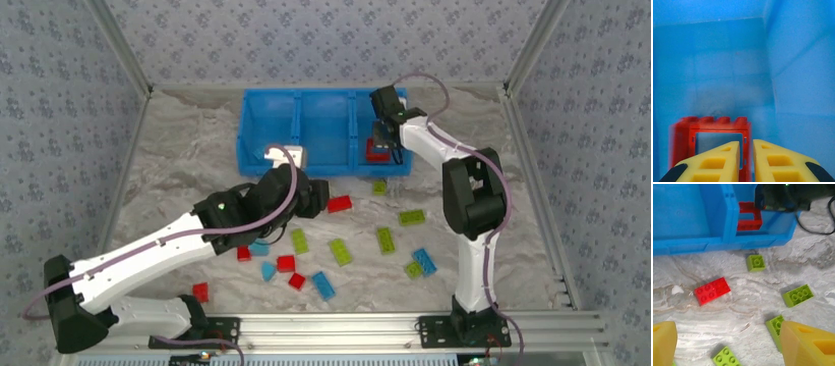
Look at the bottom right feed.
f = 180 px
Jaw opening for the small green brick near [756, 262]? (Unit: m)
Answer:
0.040 m
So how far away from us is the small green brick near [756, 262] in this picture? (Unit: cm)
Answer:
39.1 cm
